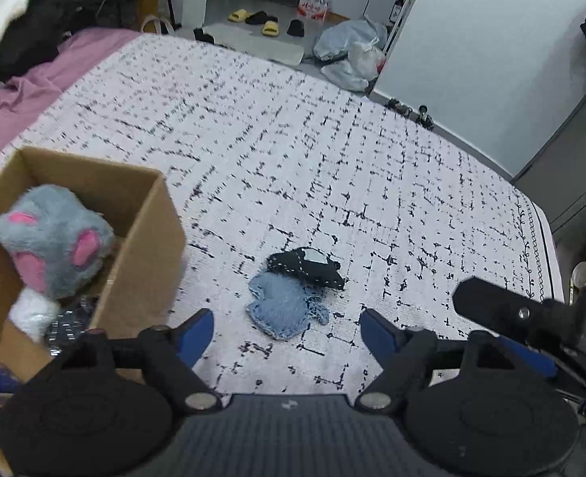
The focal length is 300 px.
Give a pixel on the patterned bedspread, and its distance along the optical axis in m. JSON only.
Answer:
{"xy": [333, 167], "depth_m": 0.359}

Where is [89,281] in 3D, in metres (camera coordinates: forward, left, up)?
(0.195, 0.161, -0.034)

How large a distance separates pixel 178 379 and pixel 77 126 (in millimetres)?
392

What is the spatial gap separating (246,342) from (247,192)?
0.154 metres

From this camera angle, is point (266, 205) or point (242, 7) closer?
point (266, 205)

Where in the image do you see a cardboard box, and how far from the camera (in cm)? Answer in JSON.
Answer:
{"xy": [145, 231], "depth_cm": 15.2}

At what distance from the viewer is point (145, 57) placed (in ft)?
1.373

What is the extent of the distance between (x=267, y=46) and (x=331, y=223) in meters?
1.566

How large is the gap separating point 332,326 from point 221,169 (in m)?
0.197

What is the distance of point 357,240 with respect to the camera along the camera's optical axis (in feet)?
0.999

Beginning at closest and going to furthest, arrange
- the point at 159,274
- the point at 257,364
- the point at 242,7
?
1. the point at 159,274
2. the point at 257,364
3. the point at 242,7

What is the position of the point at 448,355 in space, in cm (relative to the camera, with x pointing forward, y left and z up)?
(8.2, -5.1, -3.8)

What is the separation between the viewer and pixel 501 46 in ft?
2.759

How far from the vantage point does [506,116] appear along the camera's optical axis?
1075 mm

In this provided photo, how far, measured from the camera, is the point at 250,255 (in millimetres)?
266

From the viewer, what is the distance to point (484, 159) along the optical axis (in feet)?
4.187

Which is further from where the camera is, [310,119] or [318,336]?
[310,119]

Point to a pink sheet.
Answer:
[25, 95]

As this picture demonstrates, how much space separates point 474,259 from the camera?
0.337 m

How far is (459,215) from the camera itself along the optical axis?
373 millimetres
